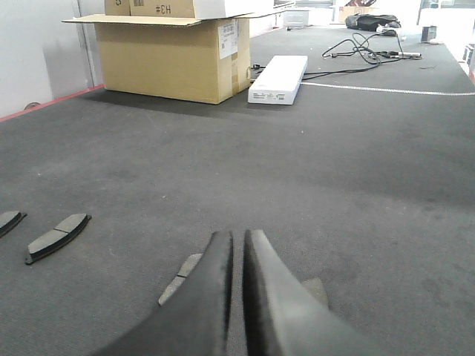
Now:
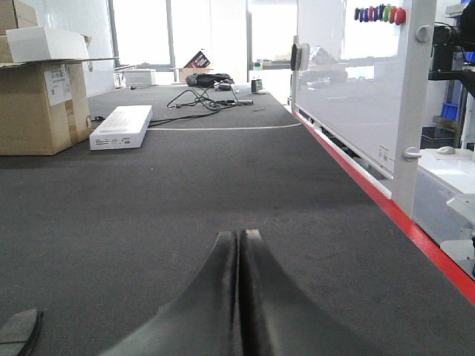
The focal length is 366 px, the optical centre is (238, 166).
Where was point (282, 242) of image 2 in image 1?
[431, 242]
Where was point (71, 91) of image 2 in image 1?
[238, 44]
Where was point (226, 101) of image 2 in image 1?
[389, 53]
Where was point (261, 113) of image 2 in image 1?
[429, 73]
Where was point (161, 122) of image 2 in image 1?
[315, 75]
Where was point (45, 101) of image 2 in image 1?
[216, 55]
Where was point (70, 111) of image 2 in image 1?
[234, 62]
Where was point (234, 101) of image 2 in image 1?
[398, 54]
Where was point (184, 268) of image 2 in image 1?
[326, 247]
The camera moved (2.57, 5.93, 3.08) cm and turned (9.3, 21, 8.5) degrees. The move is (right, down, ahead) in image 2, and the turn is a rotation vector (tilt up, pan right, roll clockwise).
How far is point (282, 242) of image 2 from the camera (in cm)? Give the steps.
Match in image 1: (431, 242)
Lens distortion: small
Corrected for the turn = (431, 242) rotated by (-9.3, -21, -8.5) degrees = (298, 276)
Disparity in y = 276 - 242 = 34 px
Pixels from centre = 276 - 166 = 110 px
Depth = (focal length * move down - pixels from centre * move ahead) / disparity = (366 * 5.93 - 110 * 3.08) / 34 = (2170.38 - 338.8) / 34 = 1831.58 / 34 = 53.9 cm
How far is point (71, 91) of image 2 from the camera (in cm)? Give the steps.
Match in image 1: (238, 44)
Lens distortion: small
Corrected for the turn = (238, 44) rotated by (-9.3, -21, -8.5) degrees = (86, 112)
Disparity in y = 112 - 91 = 21 px
Pixels from centre = 112 - 166 = -54 px
Depth = (focal length * move down - pixels from centre * move ahead) / disparity = (366 * 5.93 - (-54) * 3.08) / 21 = (2170.38 - (-166.32)) / 21 = 2336.7 / 21 = 111.3 cm
